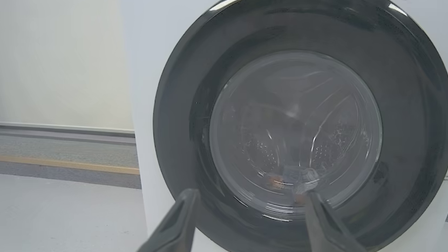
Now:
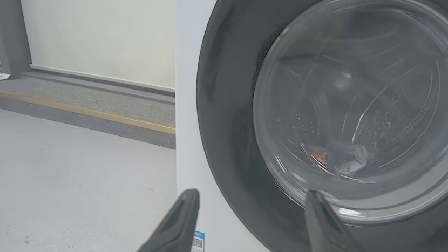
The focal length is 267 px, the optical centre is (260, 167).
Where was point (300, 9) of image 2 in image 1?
[237, 62]
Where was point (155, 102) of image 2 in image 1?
[122, 145]
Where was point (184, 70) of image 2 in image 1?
[143, 121]
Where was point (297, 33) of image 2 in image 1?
[238, 81]
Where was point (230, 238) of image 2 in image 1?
out of view
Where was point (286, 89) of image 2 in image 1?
[237, 127]
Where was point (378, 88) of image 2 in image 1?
[314, 119]
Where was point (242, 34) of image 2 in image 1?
[191, 87]
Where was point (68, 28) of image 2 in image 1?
[29, 83]
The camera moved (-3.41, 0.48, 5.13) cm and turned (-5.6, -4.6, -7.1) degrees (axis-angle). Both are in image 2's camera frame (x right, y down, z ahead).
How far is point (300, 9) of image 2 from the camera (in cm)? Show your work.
In image 1: (237, 62)
Lens distortion: small
Without the rotation = (237, 62) rotated by (5.6, 4.6, 7.1) degrees = (273, 30)
Parallax in x = 273 - 300 = -27 px
Pixels from centre = 273 - 260 = 13 px
Depth = (focal length · move right - pixels from centre · move ahead) / parallax = (267 · (-3.41) - 13 · 5.13) / (-27) = (-910.47 - 66.69) / (-27) = -977.16 / (-27) = 36.2 cm
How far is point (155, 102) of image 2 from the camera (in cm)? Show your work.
In image 1: (122, 145)
Lens distortion: small
Without the rotation = (122, 145) rotated by (5.6, 4.6, 7.1) degrees = (151, 104)
Parallax in x = 151 - 155 = -4 px, too small to triangulate
Estimated depth ≈ 145.3 cm
